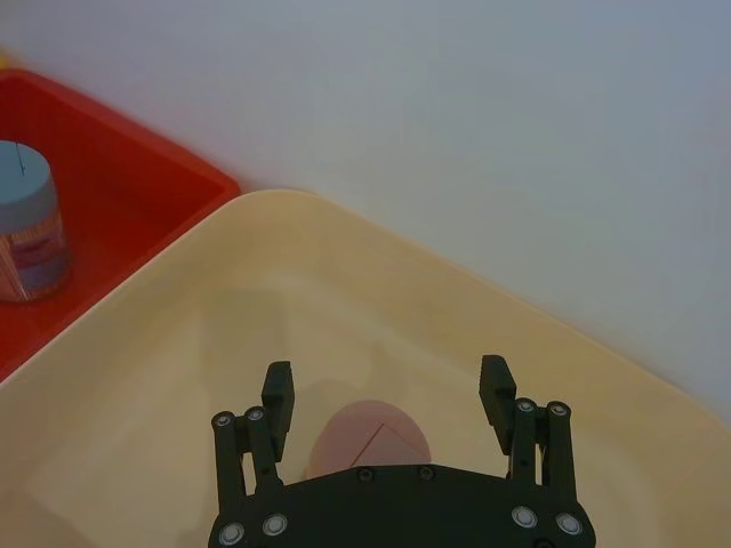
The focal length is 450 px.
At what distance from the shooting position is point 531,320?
28.1 centimetres

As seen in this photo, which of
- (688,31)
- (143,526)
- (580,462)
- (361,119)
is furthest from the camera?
(580,462)

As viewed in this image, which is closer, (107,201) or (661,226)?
(661,226)

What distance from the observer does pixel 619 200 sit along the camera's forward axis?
0.226m

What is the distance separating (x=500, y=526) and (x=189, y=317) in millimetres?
225

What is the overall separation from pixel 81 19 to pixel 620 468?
44.4 centimetres

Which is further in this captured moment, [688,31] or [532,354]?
[532,354]

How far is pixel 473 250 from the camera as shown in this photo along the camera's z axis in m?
0.276

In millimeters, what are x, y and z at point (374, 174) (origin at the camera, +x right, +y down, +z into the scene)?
(4, -61, 273)

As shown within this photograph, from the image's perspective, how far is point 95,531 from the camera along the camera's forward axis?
0.680ft

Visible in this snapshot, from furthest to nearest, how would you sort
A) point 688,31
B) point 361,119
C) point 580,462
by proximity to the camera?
1. point 580,462
2. point 361,119
3. point 688,31

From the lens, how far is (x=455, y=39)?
210 mm

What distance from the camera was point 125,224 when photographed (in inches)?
12.23

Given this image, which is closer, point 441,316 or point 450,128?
point 450,128

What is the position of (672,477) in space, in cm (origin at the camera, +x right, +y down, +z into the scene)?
(19.8, 13.3, 28.8)

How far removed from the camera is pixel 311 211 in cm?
28.4

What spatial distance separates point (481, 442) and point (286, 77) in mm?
255

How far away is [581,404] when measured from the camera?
298 mm

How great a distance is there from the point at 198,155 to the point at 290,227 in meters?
0.083

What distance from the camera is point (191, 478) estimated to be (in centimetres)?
23.0

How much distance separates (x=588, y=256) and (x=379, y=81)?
0.492ft

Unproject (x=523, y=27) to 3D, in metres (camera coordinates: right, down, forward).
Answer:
(0.069, -0.109, 0.197)

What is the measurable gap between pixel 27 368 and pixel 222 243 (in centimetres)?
12.1
